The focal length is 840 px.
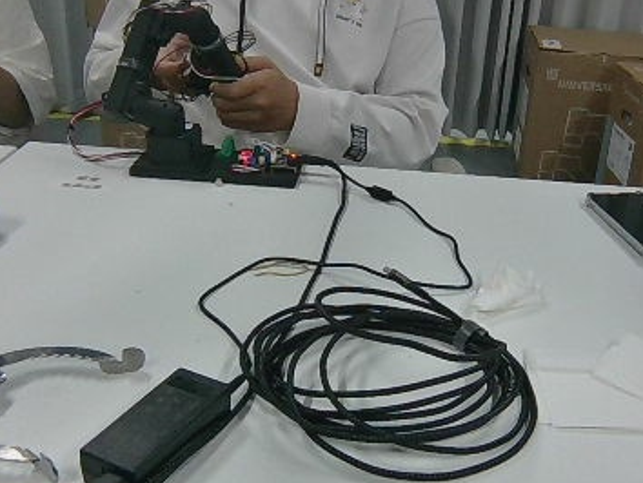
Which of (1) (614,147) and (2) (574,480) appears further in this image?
(1) (614,147)

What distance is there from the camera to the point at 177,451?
55.5 cm

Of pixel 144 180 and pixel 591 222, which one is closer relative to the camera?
pixel 591 222

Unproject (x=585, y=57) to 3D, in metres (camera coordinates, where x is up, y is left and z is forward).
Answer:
(0.605, -0.866, 2.750)

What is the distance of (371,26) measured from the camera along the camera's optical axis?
1.365 m

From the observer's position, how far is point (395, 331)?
71.9 centimetres

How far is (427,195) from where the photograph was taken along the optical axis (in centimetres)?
99.9

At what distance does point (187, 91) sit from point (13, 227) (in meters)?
0.361

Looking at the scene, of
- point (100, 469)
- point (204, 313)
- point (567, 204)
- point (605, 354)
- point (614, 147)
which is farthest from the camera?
point (614, 147)

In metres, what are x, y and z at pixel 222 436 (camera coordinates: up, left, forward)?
(-0.138, 0.070, 0.596)

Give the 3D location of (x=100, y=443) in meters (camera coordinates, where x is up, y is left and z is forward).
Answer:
(-0.129, 0.140, 0.543)

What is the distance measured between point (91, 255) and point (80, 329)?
13.6 centimetres

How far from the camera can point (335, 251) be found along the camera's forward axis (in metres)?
0.862

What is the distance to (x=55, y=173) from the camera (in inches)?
40.04

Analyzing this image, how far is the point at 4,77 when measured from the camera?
4.391 ft

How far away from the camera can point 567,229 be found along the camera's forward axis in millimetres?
920

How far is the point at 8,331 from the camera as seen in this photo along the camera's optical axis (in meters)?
0.709

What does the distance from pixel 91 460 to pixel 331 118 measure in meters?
0.816

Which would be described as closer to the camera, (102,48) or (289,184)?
(289,184)

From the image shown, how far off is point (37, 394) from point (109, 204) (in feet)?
1.130

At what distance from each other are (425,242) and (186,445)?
403 mm

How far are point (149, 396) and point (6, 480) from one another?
10.4 cm

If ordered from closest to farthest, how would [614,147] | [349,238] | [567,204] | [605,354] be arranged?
[605,354]
[349,238]
[567,204]
[614,147]
